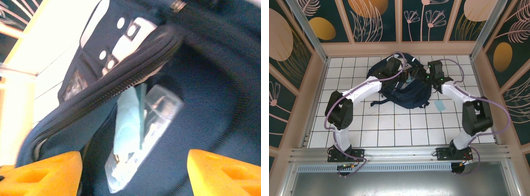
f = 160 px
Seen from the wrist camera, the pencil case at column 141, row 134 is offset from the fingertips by 1 cm right.
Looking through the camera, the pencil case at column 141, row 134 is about 18 cm away.
